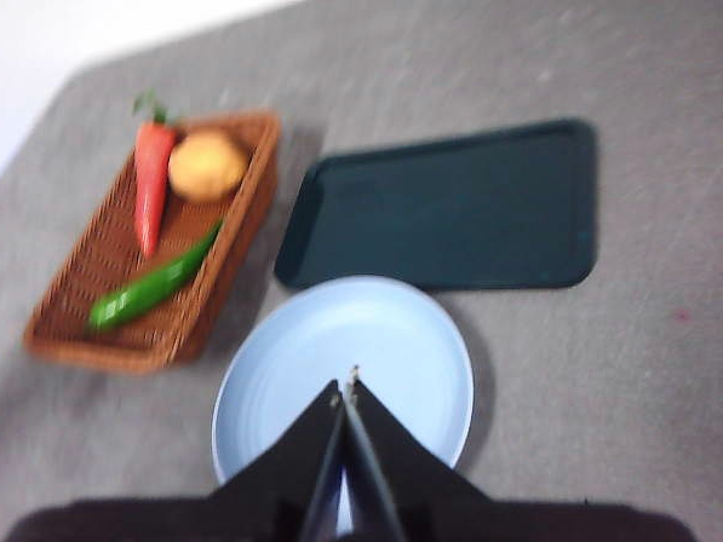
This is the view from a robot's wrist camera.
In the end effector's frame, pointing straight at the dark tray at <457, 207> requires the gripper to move down.
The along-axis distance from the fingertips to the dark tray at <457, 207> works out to 33.5 centimetres.
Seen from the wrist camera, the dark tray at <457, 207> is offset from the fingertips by 9.5 centimetres to the right.
